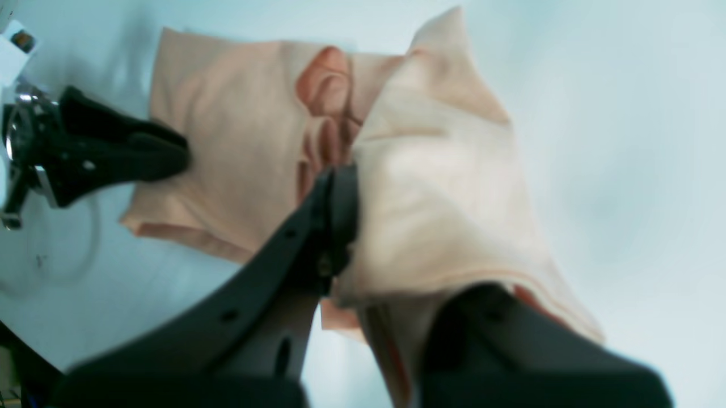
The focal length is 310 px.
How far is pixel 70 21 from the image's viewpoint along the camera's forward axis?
1.212 ft

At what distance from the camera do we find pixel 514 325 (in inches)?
2.29
